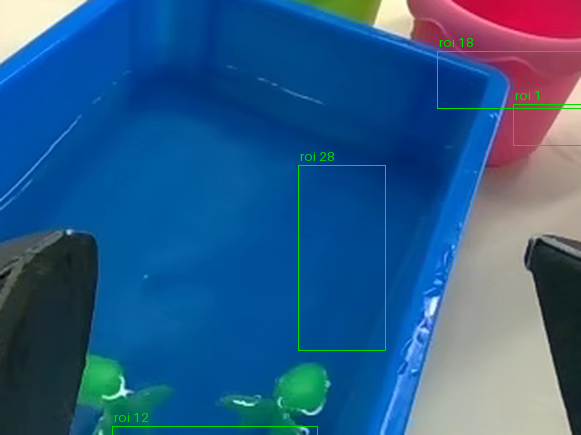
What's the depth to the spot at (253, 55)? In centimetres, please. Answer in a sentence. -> From the lens, the spot at (253, 55) is about 36.1 cm away.
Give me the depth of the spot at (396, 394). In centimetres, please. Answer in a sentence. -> From the viewpoint of this photo, the spot at (396, 394) is 19.6 cm away.
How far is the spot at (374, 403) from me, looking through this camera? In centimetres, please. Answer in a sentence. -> The z-distance from the camera to the spot at (374, 403) is 19.4 cm.
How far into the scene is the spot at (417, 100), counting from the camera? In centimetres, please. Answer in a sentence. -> The distance between the lens and the spot at (417, 100) is 34.4 cm.
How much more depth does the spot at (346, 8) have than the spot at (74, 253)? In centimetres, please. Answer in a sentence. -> Seen from the camera, the spot at (346, 8) lies further off than the spot at (74, 253) by about 31.2 cm.
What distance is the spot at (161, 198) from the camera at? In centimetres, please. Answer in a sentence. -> The estimated depth of the spot at (161, 198) from the camera is 32.3 cm.
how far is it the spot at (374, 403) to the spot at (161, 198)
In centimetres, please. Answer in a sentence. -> Going straight from the spot at (374, 403) to the spot at (161, 198) covers 16.4 cm.
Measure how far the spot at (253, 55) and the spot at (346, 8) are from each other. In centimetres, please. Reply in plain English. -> Straight-line distance, the spot at (253, 55) to the spot at (346, 8): 7.2 cm.
